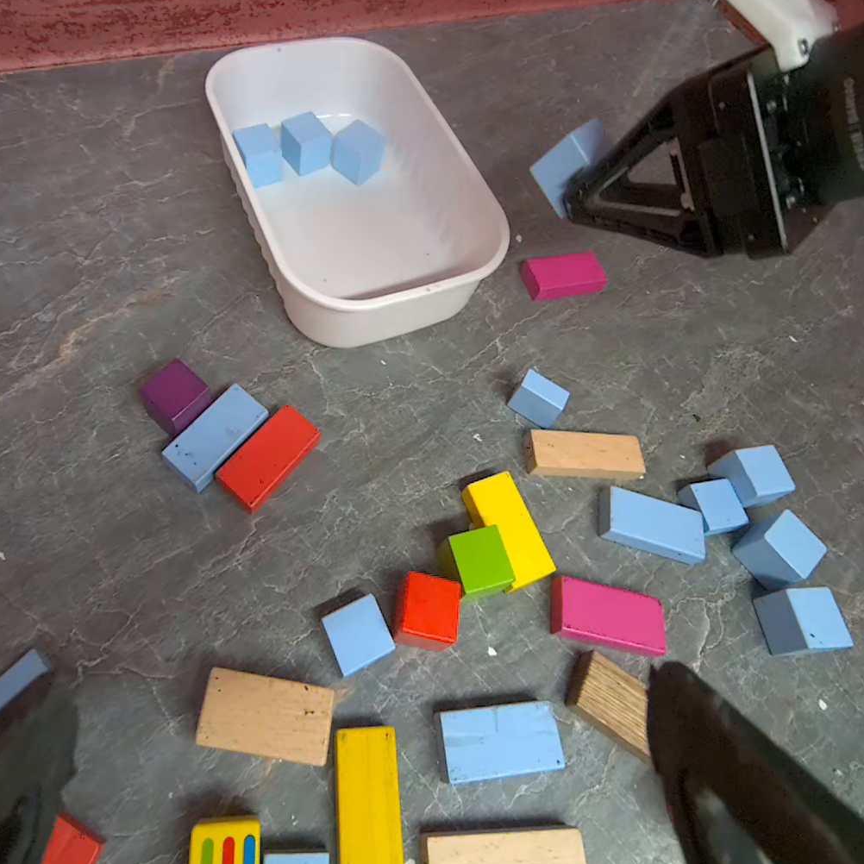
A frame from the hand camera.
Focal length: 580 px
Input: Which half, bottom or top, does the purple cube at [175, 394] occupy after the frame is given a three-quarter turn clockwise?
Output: bottom
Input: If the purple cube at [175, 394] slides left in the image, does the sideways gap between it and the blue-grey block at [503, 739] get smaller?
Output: no
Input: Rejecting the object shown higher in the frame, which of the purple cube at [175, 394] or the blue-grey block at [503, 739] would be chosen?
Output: the blue-grey block
